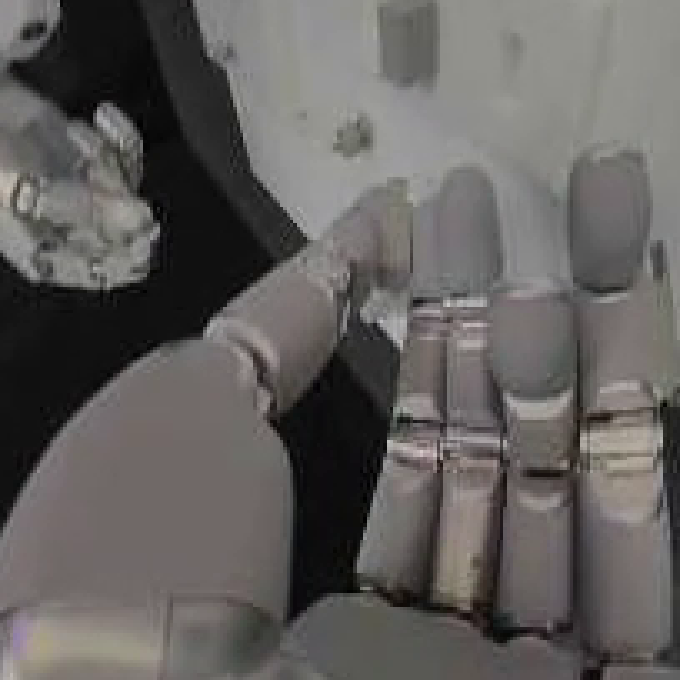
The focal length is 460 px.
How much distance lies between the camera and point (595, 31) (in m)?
0.089

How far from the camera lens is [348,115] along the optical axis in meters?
0.221

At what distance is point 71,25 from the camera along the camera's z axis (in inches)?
36.89

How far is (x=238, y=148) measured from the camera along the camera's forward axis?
445 mm

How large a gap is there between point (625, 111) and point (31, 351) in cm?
108.2

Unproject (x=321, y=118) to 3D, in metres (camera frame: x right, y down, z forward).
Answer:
(-0.010, -0.102, 0.249)

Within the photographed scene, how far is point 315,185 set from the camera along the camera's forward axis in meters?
0.306

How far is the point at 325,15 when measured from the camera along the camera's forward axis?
191 mm

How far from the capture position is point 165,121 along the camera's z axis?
113.4cm

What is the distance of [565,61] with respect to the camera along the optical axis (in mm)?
100

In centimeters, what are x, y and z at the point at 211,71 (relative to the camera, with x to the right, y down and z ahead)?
(-12.7, -21.4, 41.0)

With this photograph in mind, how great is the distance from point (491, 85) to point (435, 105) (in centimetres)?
2.9

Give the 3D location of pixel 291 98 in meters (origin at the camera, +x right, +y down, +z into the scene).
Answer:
(-0.029, -0.115, 0.253)

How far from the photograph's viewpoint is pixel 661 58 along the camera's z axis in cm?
8.4

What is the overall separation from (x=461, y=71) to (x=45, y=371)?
96.9 cm
